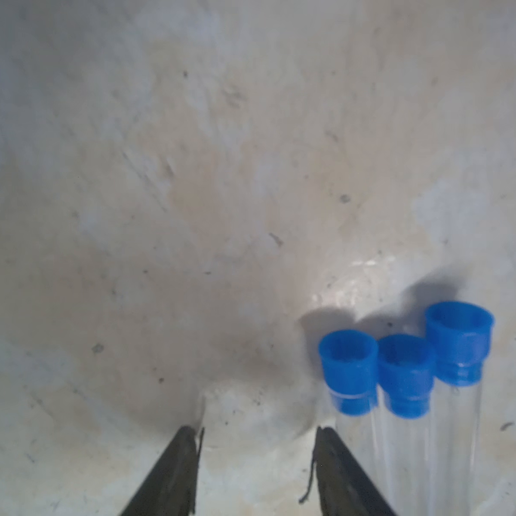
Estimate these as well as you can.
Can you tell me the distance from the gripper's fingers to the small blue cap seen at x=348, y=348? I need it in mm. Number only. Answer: 45
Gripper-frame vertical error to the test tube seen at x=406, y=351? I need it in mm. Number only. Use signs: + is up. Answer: +35
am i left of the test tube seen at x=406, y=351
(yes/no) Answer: yes
